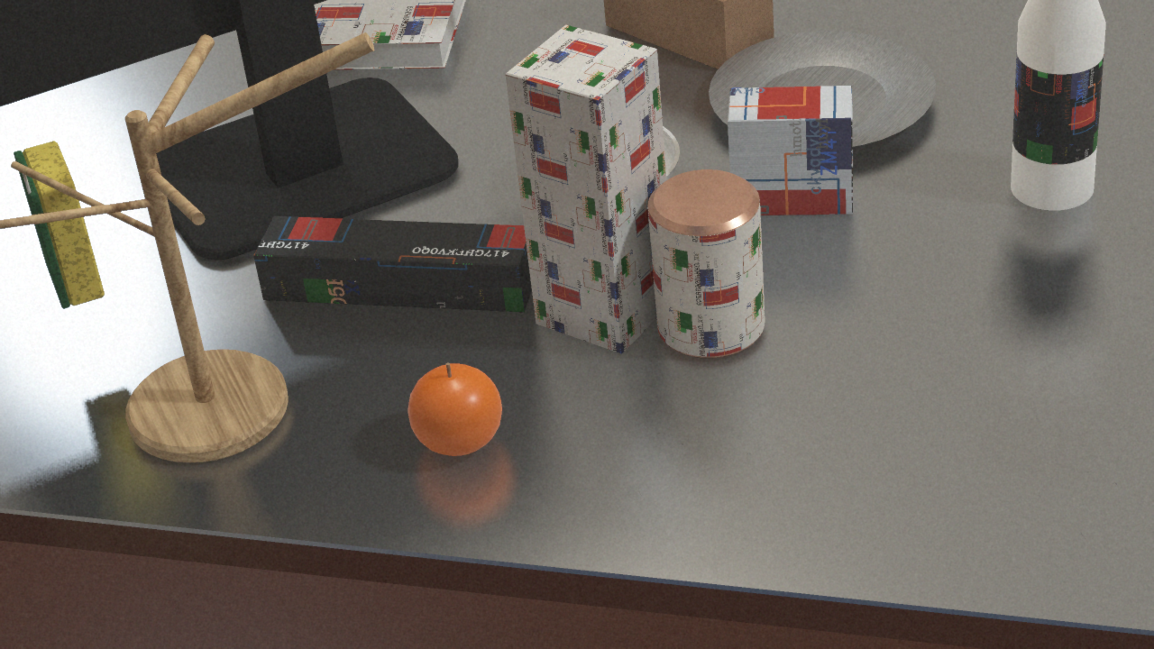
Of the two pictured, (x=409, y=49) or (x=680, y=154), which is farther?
(x=409, y=49)

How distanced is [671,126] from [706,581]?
509 millimetres

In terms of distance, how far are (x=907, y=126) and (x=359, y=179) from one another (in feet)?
1.383

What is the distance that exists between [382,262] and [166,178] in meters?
0.258

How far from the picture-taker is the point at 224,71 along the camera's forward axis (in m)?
1.822

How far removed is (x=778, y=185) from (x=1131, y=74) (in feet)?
1.090

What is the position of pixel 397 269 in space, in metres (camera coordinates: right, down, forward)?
(-0.127, -0.039, 1.514)

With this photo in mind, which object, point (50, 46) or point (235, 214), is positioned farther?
point (235, 214)

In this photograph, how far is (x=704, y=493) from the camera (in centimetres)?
135.2

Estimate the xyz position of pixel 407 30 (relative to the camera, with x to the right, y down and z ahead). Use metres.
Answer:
(-0.142, -0.247, 1.801)

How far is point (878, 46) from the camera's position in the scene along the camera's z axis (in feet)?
5.702

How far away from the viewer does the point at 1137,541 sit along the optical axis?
4.219ft

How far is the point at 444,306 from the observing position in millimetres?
1527

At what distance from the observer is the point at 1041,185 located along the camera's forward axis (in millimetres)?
1550

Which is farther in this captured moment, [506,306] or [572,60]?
[506,306]

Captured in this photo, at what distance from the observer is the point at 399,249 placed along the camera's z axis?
152.0 cm

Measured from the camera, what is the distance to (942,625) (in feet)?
4.140

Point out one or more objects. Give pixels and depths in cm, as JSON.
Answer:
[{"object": "can", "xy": [707, 263], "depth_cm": 140.5}, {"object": "sponge", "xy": [64, 235], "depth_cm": 144.4}]
